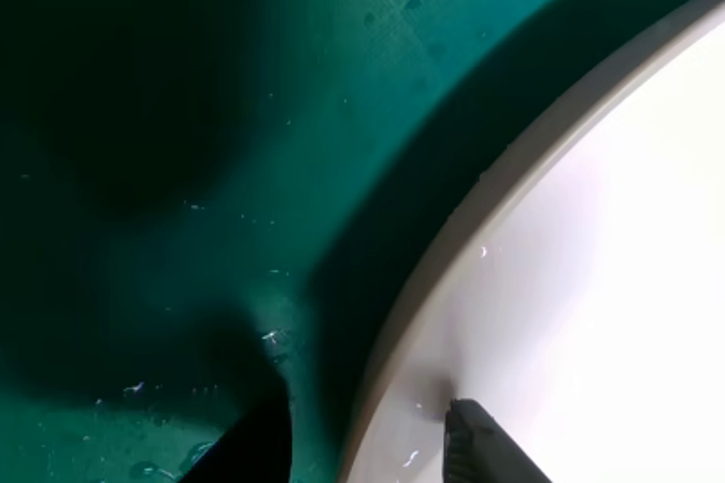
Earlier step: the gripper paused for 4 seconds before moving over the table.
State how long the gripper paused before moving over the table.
4 seconds

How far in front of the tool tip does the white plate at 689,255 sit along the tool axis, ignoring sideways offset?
0.015m in the pointing direction.

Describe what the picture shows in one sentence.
A close view of a white, curved-rimmed dish on a wet-looking green surface, with dark gripper tips at the bottom edge.

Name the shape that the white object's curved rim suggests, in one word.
Round

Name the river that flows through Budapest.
The Danube

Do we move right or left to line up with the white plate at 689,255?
Right for the white plate at 689,255.

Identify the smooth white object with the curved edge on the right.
Probably a plate or dish

